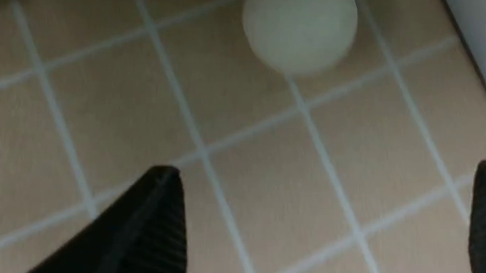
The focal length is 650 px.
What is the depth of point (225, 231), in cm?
21.1
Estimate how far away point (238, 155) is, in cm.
21.9
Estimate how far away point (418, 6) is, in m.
0.251
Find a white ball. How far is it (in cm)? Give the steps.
Position in the image: (299, 3)
Opposite edges: (247, 38), (354, 2)
Size in the image = sqrt((354 - 247)^2 + (38 - 2)^2) = 113 px
Real size ≈ 4.1 cm
Depth = focal length * real size / size in the image = 650 * 4.1 / 113 = 23.6 cm
